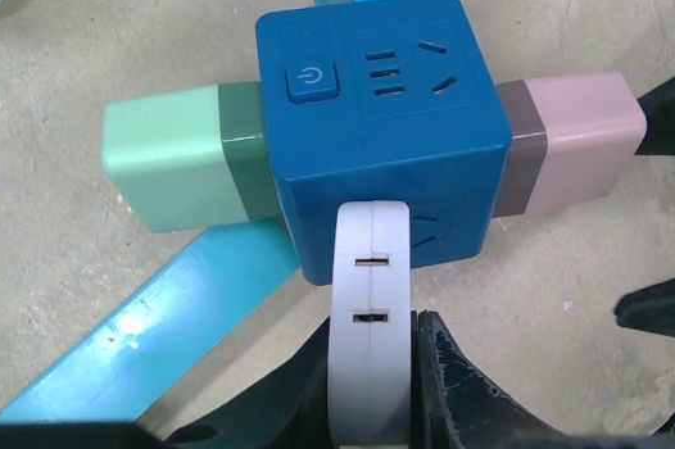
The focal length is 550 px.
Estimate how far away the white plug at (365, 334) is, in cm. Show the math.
True size ≈ 1.6 cm
Edge pixels: (330, 334), (410, 334)
Size in pixels = 410 - 330 = 80 px
Distance = focal length × true size / size in pixels = 550 × 1.6 / 80 = 11.0 cm
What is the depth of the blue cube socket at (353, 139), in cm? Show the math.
True size ≈ 5.7 cm
Edge pixels: (270, 152), (506, 118)
Size in pixels = √((506 - 270)² + (152 - 118)²) = 238 px
Distance = focal length × true size / size in pixels = 550 × 5.7 / 238 = 13.2 cm
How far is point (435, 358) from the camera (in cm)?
10.5
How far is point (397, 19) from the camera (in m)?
0.150
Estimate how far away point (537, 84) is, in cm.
16.0
